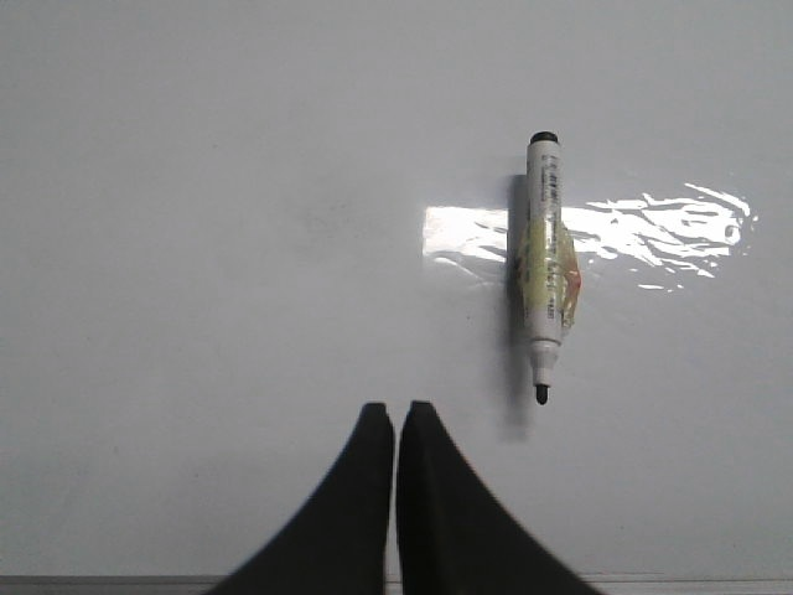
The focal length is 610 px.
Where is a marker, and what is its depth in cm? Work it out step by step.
Position in the image: (543, 285)
Opposite edges: (542, 132), (542, 403)
Span in the image = 403 - 132 = 271 px
Actual span: about 12.6 cm
Depth = focal length * actual span / span in the image = 610 * 12.6 / 271 = 28.4 cm
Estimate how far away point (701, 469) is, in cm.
26.2
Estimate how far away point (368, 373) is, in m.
0.271
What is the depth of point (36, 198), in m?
0.294
